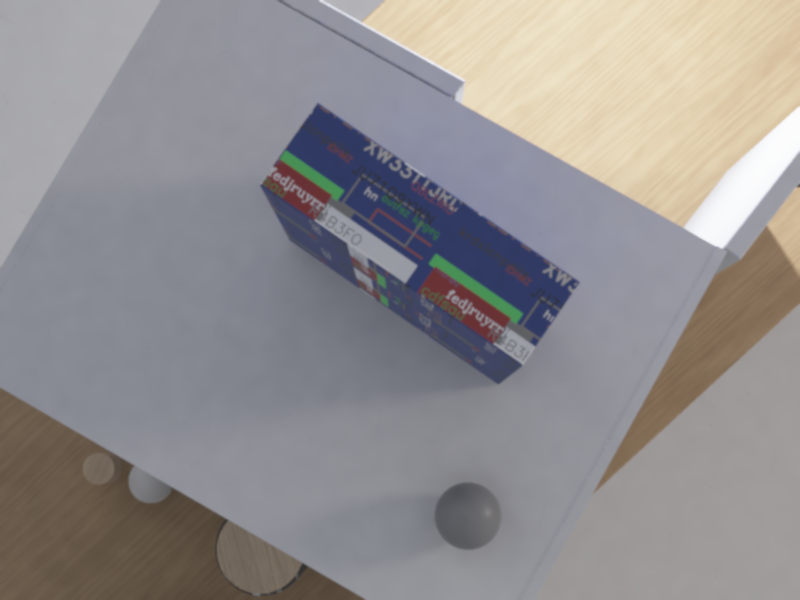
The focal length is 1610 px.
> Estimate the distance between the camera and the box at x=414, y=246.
Approximately 0.84 meters.
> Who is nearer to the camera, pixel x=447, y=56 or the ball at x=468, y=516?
The ball at x=468, y=516.
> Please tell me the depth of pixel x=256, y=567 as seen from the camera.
Approximately 1.51 meters.
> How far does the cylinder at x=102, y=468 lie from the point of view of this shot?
Approximately 1.60 meters.
